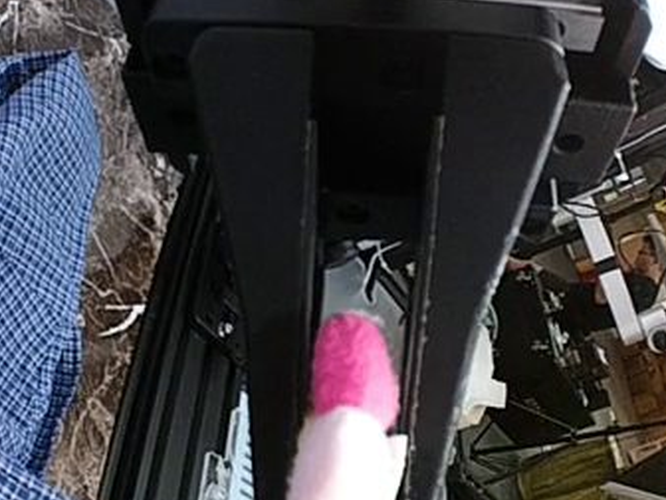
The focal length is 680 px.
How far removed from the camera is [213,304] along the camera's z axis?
0.564m

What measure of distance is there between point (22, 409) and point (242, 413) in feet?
0.769

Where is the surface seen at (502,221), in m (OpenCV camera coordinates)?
(0.025, -0.004, 0.100)

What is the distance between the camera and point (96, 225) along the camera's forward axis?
47.9 centimetres

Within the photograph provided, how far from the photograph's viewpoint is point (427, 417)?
0.097 metres

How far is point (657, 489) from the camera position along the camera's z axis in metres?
2.710

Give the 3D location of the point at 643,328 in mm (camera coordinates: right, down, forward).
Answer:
(390, 100, 794)

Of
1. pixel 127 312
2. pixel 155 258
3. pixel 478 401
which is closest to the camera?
pixel 127 312

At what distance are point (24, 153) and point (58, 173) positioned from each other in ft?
0.139

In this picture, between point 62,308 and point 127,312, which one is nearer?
point 62,308

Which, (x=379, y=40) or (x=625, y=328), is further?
(x=625, y=328)

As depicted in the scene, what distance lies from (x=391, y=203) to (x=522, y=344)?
12.842ft

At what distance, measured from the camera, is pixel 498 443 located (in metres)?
4.007

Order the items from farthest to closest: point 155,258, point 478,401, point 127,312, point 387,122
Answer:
point 478,401 → point 155,258 → point 127,312 → point 387,122

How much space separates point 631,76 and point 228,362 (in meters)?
0.476

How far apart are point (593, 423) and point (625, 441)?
0.766 ft

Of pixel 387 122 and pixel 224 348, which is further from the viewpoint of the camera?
pixel 224 348

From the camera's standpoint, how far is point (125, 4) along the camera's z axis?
0.393ft

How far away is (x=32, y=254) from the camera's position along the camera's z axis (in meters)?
0.364

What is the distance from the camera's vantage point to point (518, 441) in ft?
13.083

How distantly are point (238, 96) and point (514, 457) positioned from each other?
4243 mm

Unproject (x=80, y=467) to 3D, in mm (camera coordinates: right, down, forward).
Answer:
(-153, 134, 383)

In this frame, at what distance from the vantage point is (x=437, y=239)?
9.9cm
